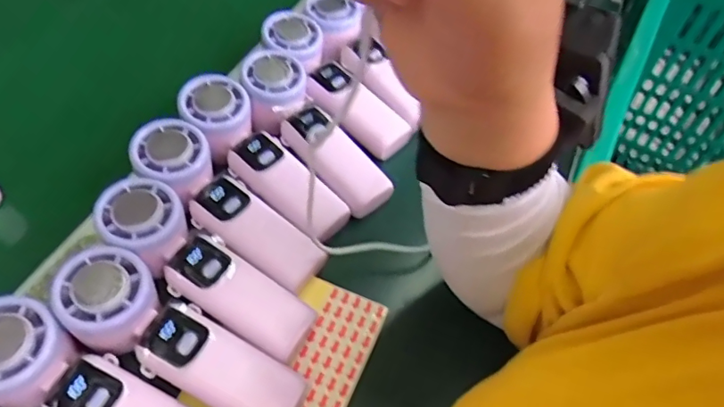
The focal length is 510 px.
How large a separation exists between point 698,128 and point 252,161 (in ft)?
2.142

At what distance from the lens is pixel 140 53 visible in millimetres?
698

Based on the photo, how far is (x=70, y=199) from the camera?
0.772 meters

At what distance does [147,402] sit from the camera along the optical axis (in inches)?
11.80

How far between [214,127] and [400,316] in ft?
0.772

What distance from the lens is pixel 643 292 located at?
21.8 cm

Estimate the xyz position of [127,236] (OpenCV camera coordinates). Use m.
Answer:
(-0.155, 0.022, 0.336)

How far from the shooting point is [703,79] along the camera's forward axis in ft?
2.188

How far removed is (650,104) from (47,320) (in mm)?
765

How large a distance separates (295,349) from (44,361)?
148 millimetres

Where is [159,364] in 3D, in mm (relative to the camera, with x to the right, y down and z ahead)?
(-123, 98, 310)

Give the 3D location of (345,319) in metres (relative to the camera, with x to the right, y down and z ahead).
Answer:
(-0.012, 0.083, 0.365)

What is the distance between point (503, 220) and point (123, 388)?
0.773ft

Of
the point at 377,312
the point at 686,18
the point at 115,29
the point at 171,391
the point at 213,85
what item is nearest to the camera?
the point at 171,391

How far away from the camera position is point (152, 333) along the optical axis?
314 mm

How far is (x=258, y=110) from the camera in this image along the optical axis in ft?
1.425

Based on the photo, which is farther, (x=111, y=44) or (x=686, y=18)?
(x=111, y=44)

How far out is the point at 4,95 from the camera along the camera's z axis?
710 mm

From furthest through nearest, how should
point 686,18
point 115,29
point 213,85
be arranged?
1. point 115,29
2. point 686,18
3. point 213,85

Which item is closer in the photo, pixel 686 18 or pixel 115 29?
pixel 686 18

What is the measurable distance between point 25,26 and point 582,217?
0.734m

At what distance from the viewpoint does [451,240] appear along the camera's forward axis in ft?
0.900

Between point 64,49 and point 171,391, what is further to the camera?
point 64,49
